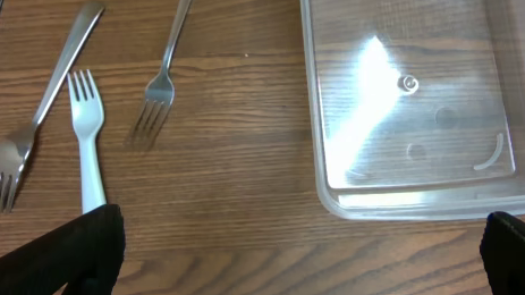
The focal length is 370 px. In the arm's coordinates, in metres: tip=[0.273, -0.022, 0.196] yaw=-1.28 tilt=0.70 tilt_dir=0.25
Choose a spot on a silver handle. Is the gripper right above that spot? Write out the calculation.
Silver handle: pixel (89, 17)
Where the gripper would land: (294, 197)
Gap right in the picture ≈ -0.183 m
Gap up in the picture ≈ 0.150 m
Picture right, in the arm's axes = (cos(yaw), sin(yaw)) = (cos(-1.28), sin(-1.28)) = (0.287, -0.958)
Picture up, in the arm's axes = (-sin(yaw), cos(yaw)) = (0.958, 0.287)
Move = gap right × picture right + gap up × picture up = -0.183 × (0.287, -0.958) + 0.150 × (0.958, 0.287) = (0.091, 0.218) m
Target = tip + move = (0.273, -0.022) + (0.091, 0.218) = (0.364, 0.196) m
Distance to move = √(0.091² + 0.218²) = 0.236 m
Lined up (within 0.02 m)? 0.236 ≥ 0.02, so no
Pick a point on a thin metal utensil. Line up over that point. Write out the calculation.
Thin metal utensil: pixel (159, 91)
Where the gripper would land: (294, 197)
Gap right in the picture ≈ -0.115 m
Gap up in the picture ≈ 0.084 m
Picture right, in the arm's axes = (cos(yaw), sin(yaw)) = (cos(-1.28), sin(-1.28)) = (0.287, -0.958)
Picture up, in the arm's axes = (-sin(yaw), cos(yaw)) = (0.958, 0.287)
Move = gap right × picture right + gap up × picture up = -0.115 × (0.287, -0.958) + 0.084 × (0.958, 0.287) = (0.047, 0.134) m
Target = tip + move = (0.273, -0.022) + (0.047, 0.134) = (0.320, 0.112) m
Distance to move = √(0.047² + 0.134²) = 0.142 m
Lined up before the move (within 0.02 m)? 0.142 ≥ 0.02, so no
